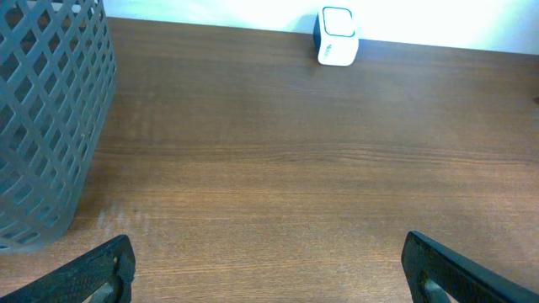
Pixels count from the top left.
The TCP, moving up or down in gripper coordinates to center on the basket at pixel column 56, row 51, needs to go 1.7 inches up.
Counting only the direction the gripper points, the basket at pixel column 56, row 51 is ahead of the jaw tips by 8.8 inches.
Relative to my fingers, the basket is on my left.
